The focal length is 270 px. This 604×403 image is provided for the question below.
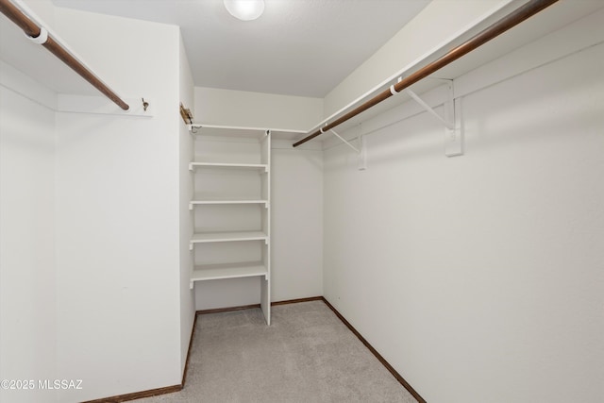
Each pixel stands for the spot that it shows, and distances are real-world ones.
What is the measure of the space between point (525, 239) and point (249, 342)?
7.42 ft

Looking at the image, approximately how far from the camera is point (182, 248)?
6.77ft

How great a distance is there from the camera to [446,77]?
146cm

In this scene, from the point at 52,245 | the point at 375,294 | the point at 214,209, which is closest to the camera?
the point at 52,245

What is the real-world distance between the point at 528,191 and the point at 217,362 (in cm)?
236

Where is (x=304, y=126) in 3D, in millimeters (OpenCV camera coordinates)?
(29, -920, 3381)

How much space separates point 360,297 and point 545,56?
7.04 feet

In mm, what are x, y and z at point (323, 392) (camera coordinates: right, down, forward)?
(147, 1321, 1898)

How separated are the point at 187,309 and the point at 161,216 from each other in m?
0.89

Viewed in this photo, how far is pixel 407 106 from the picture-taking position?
1.88 meters

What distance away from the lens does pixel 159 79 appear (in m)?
1.86

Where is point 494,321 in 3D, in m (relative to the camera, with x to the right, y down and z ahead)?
(0.91, 0.57, 1.30)

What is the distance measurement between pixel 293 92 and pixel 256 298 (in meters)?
2.47

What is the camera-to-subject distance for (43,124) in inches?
62.4

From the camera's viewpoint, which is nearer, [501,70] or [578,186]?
[578,186]

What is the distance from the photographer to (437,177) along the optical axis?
1.64m

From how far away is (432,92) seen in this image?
65.1 inches

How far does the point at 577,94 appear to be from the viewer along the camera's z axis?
0.98 meters

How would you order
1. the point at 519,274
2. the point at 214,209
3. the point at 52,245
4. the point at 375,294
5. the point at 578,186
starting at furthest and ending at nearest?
the point at 214,209, the point at 375,294, the point at 52,245, the point at 519,274, the point at 578,186

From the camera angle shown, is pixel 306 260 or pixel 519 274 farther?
pixel 306 260

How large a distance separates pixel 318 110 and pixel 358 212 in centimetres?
153

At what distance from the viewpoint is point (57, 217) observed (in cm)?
171
